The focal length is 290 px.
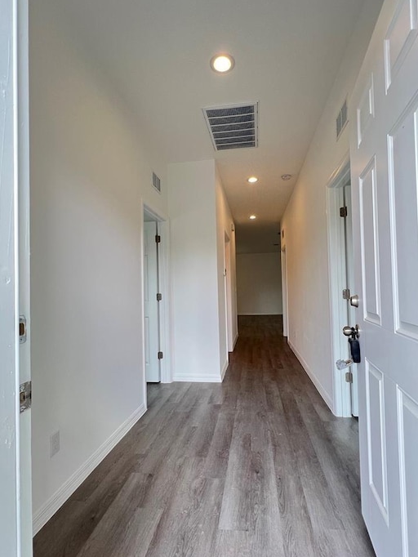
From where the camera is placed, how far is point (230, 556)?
1132 mm

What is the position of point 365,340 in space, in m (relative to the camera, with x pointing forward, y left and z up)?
(1.16, -0.64, -0.26)

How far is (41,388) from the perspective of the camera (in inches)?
54.6

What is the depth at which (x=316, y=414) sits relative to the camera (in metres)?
2.43

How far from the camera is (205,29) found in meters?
1.74

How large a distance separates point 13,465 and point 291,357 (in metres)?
4.53

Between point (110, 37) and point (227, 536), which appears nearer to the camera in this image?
point (227, 536)

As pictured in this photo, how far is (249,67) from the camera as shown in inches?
80.3

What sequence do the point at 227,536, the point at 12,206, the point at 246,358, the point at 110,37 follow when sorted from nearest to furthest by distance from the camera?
the point at 12,206
the point at 227,536
the point at 110,37
the point at 246,358

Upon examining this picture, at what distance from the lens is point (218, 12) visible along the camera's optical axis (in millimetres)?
1640

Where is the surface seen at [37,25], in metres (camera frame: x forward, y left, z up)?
(1.49, 0.85, 1.25)

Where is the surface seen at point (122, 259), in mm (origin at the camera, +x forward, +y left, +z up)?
(2325, 688, 149)

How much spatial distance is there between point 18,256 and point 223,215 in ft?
12.8

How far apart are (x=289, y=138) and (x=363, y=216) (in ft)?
7.28

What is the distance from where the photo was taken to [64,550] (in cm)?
121

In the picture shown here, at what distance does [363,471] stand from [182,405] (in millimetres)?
1868

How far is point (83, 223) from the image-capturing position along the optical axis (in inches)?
70.8

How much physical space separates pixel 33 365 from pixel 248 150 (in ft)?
9.72

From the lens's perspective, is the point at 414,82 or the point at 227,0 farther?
the point at 227,0

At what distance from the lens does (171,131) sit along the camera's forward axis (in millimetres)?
2835

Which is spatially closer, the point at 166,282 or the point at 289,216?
the point at 166,282

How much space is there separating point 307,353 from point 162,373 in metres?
1.87

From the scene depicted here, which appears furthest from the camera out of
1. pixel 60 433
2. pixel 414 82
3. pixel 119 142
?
pixel 119 142
